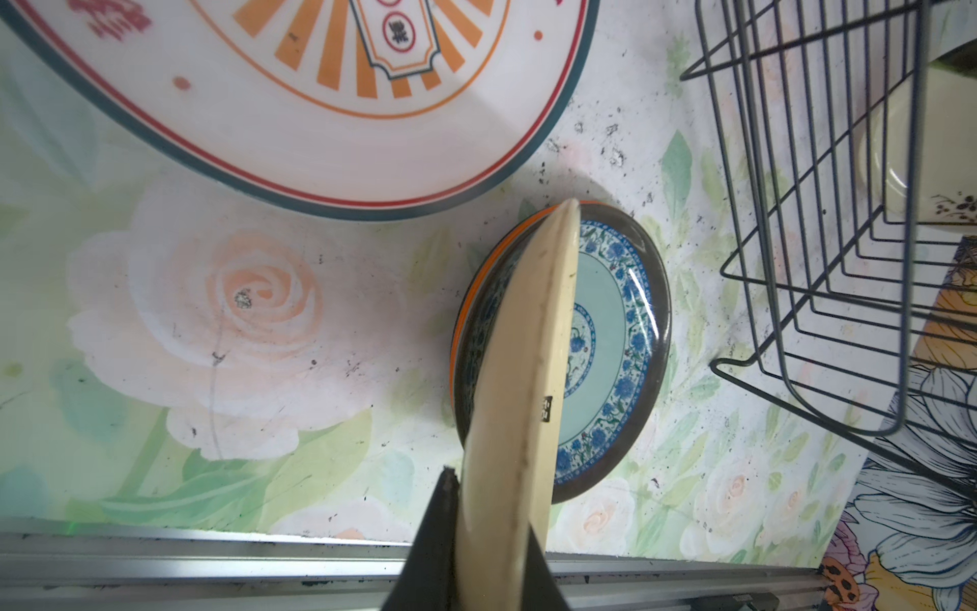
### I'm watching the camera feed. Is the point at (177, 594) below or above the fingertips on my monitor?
below

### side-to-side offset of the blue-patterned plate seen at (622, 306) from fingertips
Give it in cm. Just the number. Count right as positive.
9.3

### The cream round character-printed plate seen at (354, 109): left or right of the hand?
left

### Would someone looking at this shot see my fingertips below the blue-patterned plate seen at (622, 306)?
yes

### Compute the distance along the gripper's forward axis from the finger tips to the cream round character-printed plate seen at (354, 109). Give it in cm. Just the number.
6.8

